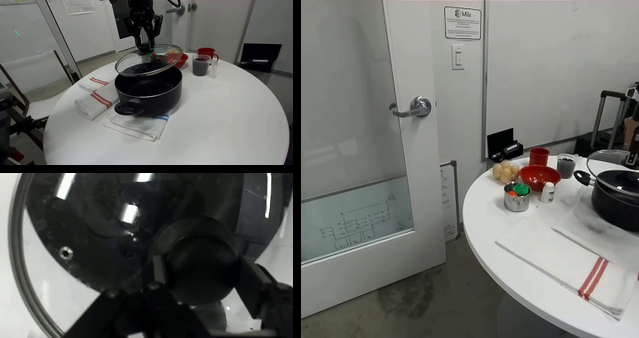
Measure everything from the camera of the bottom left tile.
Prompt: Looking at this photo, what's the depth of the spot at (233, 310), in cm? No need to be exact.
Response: 42 centimeters.

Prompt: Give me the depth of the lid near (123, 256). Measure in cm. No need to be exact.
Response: 21 centimeters.

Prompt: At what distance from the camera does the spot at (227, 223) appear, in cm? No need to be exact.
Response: 21 centimeters.

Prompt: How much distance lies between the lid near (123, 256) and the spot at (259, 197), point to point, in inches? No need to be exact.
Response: 5 inches.

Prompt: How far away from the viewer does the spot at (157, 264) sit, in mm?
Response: 153 millimeters.

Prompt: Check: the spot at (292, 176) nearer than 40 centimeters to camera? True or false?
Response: True.

